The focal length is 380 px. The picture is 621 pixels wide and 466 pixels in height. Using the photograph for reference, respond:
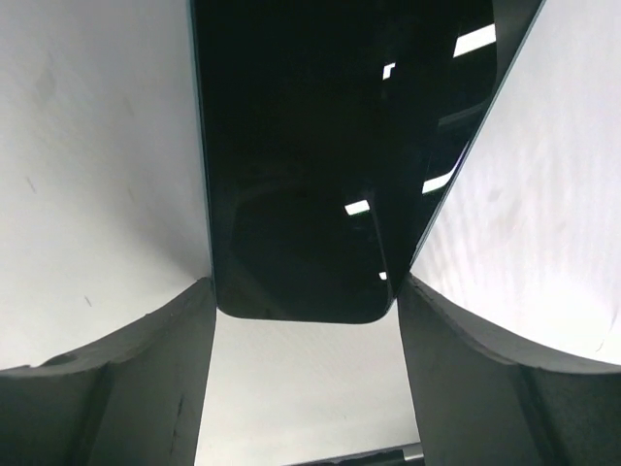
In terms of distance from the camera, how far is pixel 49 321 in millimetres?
165

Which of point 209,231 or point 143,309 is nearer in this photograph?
point 209,231

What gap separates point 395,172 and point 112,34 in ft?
0.26

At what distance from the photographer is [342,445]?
12.30 inches

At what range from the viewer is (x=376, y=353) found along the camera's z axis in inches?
7.91

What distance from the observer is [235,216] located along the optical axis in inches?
4.75

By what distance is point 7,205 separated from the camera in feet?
0.39

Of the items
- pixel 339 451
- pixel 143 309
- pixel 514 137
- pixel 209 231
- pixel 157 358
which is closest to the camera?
pixel 157 358

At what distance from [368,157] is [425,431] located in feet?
0.27

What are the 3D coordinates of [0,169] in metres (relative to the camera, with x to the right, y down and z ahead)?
(-0.090, -0.020, 0.109)

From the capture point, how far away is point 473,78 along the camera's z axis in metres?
0.09

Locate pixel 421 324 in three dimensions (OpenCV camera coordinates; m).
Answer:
(0.033, 0.026, 0.112)

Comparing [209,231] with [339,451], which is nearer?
[209,231]

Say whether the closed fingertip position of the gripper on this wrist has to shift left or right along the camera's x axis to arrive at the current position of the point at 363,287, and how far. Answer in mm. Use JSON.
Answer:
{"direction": "right", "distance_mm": 22}

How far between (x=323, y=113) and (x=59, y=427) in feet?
0.27

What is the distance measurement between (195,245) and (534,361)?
0.11 metres

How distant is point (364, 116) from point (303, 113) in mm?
16

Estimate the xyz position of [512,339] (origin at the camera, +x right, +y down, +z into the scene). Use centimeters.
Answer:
(4.5, 2.3, 8.4)

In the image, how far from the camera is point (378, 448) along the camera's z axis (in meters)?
0.32

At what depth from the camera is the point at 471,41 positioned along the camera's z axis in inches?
3.33

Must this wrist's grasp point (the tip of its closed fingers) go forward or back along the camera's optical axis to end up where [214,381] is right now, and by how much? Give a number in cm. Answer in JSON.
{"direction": "forward", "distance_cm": 6.5}

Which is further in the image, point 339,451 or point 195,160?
point 339,451

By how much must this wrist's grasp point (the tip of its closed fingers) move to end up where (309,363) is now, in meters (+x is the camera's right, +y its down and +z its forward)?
(0.000, 0.050, 0.055)

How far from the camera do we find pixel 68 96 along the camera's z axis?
9.5cm

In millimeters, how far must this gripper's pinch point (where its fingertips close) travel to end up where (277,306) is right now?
17

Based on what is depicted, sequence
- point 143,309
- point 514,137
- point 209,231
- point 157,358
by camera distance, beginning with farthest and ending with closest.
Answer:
point 143,309, point 209,231, point 514,137, point 157,358

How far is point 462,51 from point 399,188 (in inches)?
1.59
